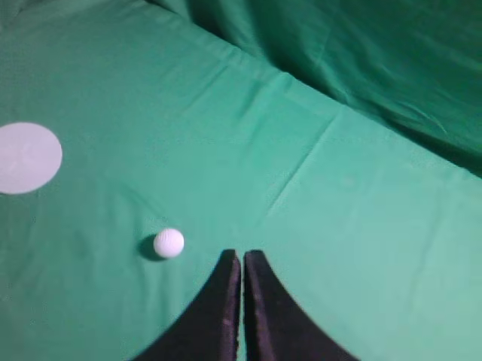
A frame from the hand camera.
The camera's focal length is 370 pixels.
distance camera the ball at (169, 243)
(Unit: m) The ball at (169, 243) sits about 0.499m away.
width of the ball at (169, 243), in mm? Maybe 40mm.
